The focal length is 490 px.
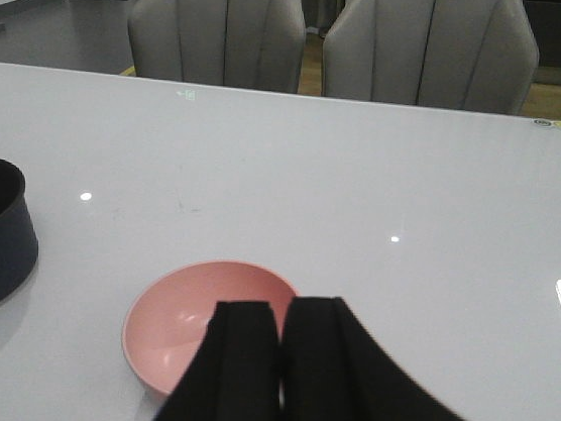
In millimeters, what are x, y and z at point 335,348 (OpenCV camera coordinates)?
(11, 27, 98)

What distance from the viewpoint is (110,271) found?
1.639 feet

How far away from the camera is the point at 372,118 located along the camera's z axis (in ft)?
2.631

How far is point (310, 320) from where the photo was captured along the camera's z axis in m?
0.108

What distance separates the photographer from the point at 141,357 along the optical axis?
380 millimetres

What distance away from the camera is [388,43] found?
45.43 inches

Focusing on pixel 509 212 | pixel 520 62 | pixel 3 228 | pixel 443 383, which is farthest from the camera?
pixel 520 62

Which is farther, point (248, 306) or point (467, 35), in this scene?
point (467, 35)

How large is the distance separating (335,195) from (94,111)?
0.480 m

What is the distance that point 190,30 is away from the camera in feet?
4.114

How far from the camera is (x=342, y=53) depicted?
3.672 ft

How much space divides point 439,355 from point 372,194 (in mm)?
245

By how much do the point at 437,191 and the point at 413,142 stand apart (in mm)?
133

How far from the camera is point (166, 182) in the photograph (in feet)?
2.122

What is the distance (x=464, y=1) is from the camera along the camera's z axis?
1.105 metres

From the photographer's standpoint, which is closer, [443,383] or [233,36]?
[443,383]

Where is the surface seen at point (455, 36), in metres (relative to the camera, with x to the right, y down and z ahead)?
(0.397, -0.393, 1.126)

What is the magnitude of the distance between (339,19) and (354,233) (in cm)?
74.1

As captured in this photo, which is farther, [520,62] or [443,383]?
[520,62]

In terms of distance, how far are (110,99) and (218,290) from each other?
1.997 ft

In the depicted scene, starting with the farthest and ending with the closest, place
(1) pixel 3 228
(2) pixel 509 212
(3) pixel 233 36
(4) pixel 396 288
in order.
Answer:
(3) pixel 233 36 > (2) pixel 509 212 > (4) pixel 396 288 > (1) pixel 3 228

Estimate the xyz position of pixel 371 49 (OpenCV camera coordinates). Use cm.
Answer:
(21.2, -37.3, 114.9)

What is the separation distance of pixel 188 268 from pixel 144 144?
378 mm
